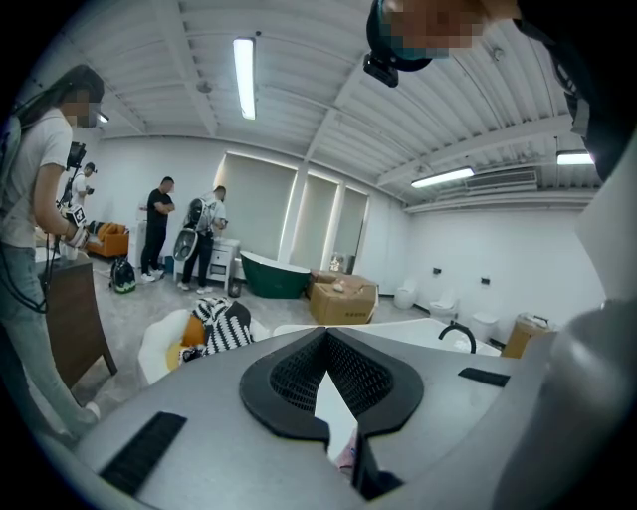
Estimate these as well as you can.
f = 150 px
Depth order question: does the spot at (x=203, y=350) come after the spot at (x=363, y=194) going away from the camera?
A: No
B: Yes

A

What's the z-distance of the spot at (x=391, y=262) from the camera?
A: 632 centimetres
B: 378 centimetres
C: 1055 centimetres
D: 1762 centimetres

B

How far from the camera would you say the spot at (x=299, y=232) is?
A: 92 centimetres
B: 169 centimetres
C: 310 centimetres

C

